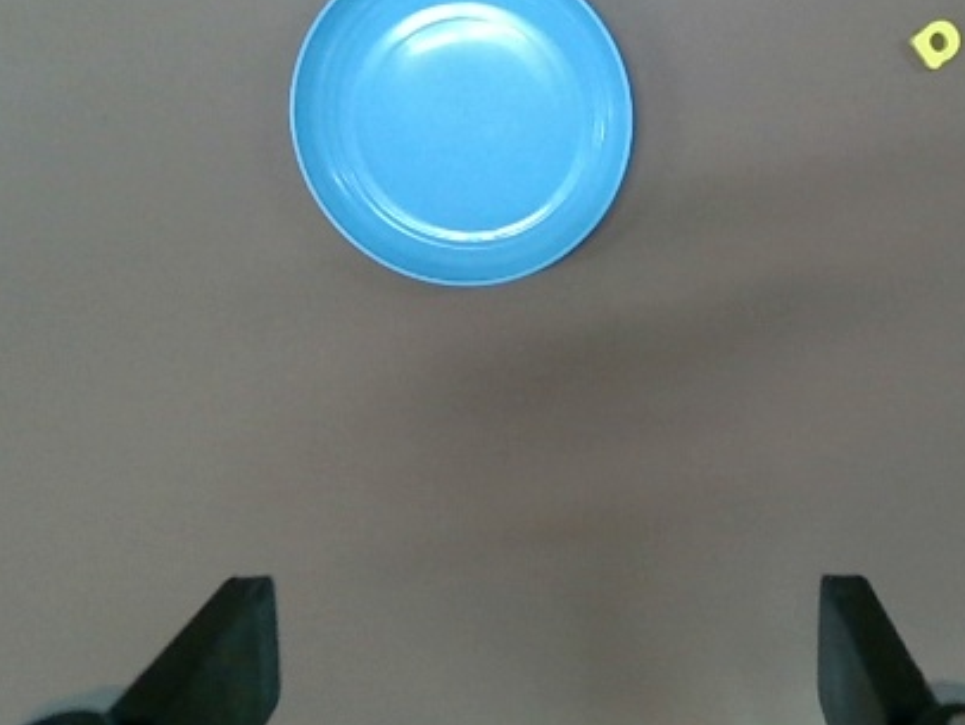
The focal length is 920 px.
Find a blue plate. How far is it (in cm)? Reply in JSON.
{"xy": [462, 105], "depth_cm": 54.8}
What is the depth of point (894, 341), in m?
0.595
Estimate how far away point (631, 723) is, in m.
0.659
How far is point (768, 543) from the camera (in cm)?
62.6
